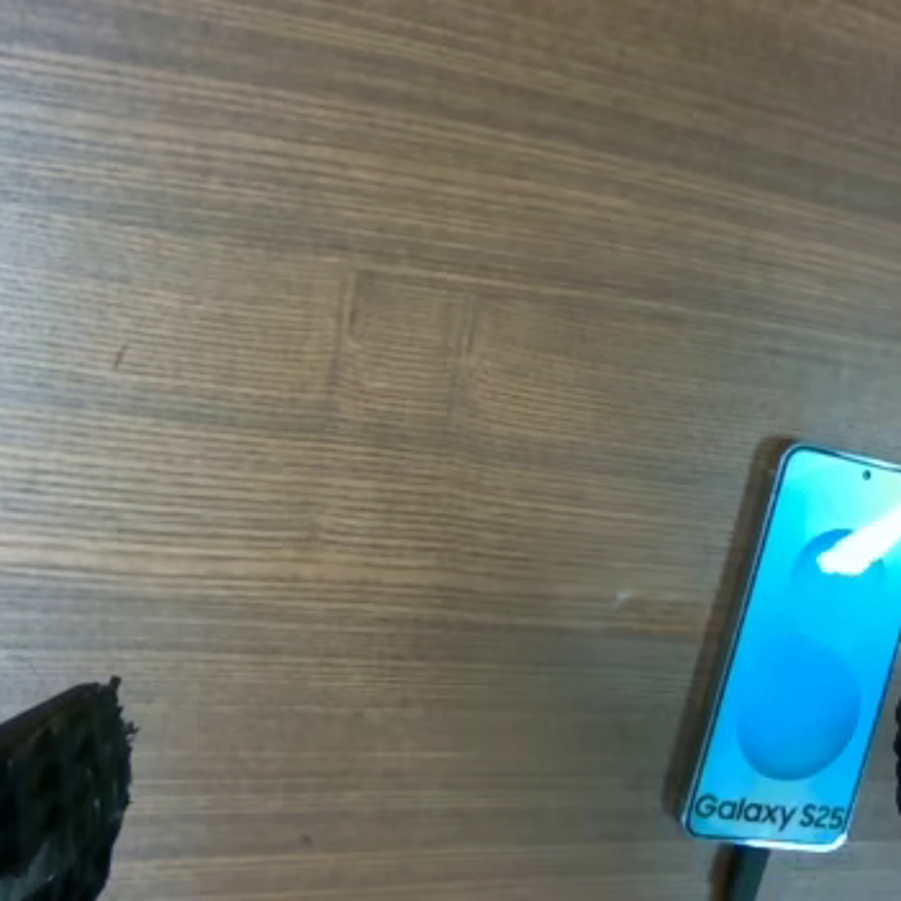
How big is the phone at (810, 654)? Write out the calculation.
Physical size ~ 14.6 cm
Endpoints: (756, 843), (867, 458)
Apparent size = sqrt((867 - 756)**2 + (843 - 458)**2) = 401 px
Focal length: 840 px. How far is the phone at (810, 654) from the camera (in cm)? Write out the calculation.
Distance from the camera = focal length * physical size / apparent size = 840 * 14.6 / 401 = 30.6 cm
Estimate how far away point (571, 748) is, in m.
0.286
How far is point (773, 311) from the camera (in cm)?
28.6
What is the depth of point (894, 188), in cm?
29.3
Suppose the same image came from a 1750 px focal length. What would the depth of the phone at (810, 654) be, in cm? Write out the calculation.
Distance from the camera = focal length * physical size / apparent size = 1750 * 14.6 / 401 = 63.7 cm
